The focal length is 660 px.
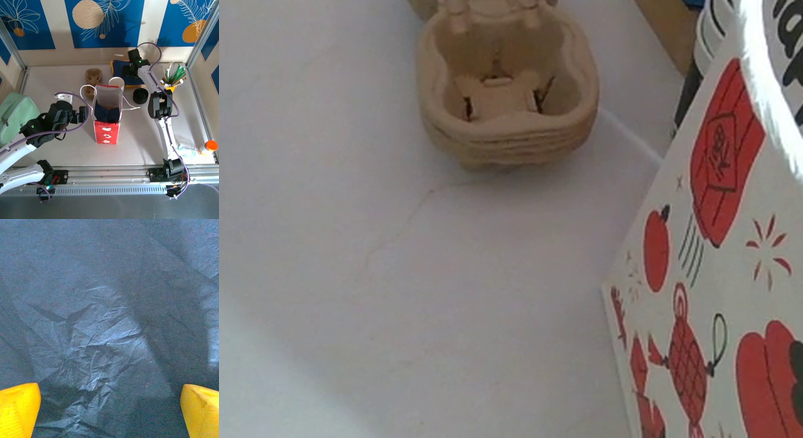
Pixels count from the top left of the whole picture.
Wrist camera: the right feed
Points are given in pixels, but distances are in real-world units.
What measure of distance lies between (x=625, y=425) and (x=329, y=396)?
0.520 ft

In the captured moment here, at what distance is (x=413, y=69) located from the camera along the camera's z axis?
0.47 metres

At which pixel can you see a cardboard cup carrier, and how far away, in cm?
[487,25], 40.9 cm

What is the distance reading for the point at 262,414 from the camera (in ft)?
1.14

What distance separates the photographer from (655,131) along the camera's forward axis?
460mm

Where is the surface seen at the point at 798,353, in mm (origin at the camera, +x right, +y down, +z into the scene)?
(74, 35, 171)

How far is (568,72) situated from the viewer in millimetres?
394

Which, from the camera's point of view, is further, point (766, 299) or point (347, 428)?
point (347, 428)

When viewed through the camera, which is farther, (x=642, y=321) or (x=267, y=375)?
(x=267, y=375)

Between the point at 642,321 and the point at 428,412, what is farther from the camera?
the point at 428,412

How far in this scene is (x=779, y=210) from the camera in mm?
177

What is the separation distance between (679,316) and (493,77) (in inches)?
9.16

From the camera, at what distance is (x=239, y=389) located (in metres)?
0.35

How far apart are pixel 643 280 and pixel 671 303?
0.04m

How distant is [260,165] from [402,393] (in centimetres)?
17.7

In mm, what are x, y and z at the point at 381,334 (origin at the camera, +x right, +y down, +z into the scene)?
(-72, 65, 374)

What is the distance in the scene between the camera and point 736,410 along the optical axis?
21.2 centimetres

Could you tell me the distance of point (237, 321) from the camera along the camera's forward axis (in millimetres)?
372

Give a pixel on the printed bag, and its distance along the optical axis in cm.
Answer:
[798,347], 17.1 cm
